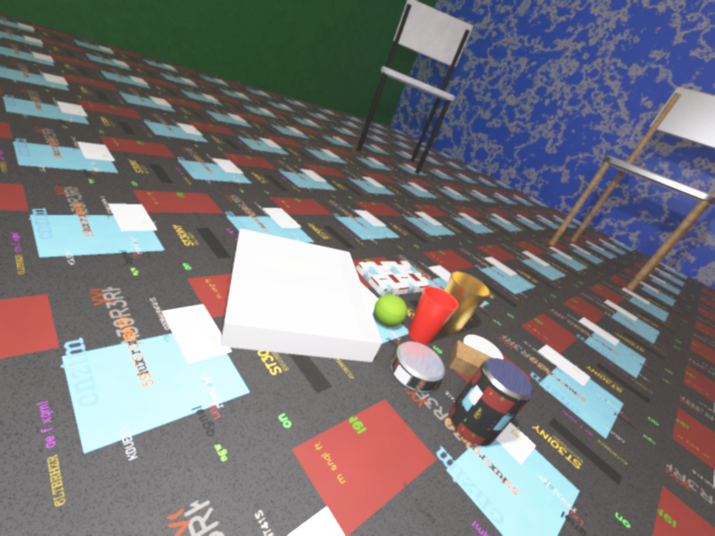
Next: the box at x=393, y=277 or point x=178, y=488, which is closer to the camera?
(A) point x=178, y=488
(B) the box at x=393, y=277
A
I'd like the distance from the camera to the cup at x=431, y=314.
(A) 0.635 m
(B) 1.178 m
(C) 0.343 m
A
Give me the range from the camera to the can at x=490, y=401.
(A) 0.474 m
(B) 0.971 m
A
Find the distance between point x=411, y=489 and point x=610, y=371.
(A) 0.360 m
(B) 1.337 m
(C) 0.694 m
C
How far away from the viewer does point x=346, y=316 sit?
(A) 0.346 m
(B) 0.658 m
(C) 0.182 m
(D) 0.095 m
B
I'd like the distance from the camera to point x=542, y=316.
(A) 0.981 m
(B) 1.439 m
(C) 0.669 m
A
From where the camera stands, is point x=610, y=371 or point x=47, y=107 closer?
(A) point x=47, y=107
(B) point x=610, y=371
B
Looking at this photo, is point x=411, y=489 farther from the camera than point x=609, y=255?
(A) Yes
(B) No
B
